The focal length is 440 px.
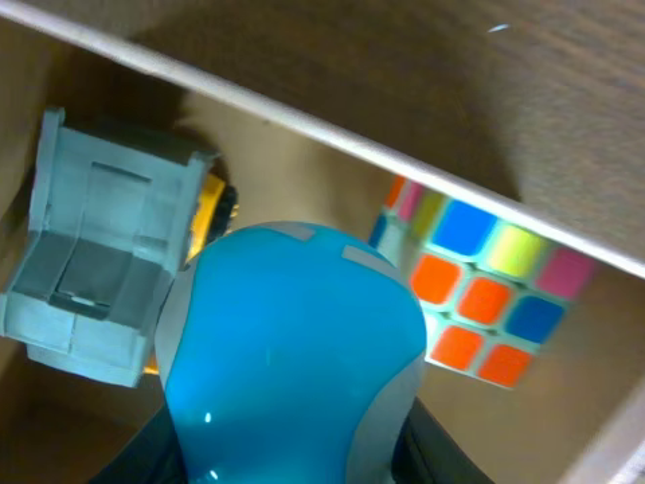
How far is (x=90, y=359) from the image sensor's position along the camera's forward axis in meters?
0.129

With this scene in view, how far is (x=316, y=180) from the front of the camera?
0.192 meters

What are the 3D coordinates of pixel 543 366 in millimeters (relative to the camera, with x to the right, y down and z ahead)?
(75, 43, 157)

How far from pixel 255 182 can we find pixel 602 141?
0.149 meters

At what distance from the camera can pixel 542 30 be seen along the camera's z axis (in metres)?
0.181

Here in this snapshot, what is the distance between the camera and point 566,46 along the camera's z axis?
183 mm

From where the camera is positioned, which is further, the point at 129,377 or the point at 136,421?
the point at 136,421

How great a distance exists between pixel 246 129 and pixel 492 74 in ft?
0.339

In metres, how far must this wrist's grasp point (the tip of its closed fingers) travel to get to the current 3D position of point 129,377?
0.066

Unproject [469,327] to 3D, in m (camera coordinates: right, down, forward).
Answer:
(0.050, 0.029, 0.156)

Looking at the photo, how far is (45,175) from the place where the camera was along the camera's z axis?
12.2 centimetres

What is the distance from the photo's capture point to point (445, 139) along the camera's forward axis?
0.628ft

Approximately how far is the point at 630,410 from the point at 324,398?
10.1 centimetres

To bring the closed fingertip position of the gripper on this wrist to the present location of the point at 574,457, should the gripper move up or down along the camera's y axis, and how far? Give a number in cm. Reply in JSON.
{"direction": "down", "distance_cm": 2.9}

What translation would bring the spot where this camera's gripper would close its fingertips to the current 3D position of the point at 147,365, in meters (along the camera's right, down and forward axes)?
(-0.051, 0.009, 0.052)

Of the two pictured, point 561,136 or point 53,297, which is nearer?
point 53,297

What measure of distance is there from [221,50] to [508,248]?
0.131 m

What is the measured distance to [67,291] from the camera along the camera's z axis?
0.124 meters

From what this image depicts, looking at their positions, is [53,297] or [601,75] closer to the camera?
[53,297]

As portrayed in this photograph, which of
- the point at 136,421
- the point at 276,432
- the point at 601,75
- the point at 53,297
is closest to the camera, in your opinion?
the point at 276,432

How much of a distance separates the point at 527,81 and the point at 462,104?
0.027m

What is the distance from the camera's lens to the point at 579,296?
0.503 ft

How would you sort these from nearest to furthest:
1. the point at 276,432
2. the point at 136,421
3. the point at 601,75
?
the point at 276,432
the point at 601,75
the point at 136,421

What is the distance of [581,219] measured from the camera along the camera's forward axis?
208 millimetres

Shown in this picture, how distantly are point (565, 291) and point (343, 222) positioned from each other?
0.292 ft

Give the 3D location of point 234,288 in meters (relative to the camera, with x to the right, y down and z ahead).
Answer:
(-0.015, 0.008, 0.072)

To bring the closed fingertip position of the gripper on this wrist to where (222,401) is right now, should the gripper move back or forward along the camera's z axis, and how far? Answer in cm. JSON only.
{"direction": "back", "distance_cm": 2.8}
